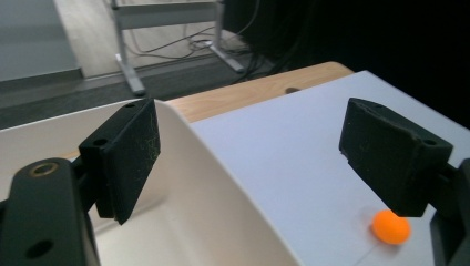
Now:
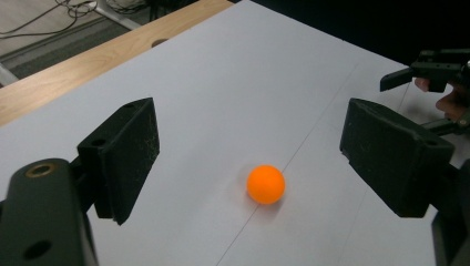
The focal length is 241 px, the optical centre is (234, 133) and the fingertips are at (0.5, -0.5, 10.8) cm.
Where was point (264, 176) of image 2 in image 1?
[391, 220]
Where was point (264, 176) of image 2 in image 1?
[391, 220]
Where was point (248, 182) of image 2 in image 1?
[374, 221]
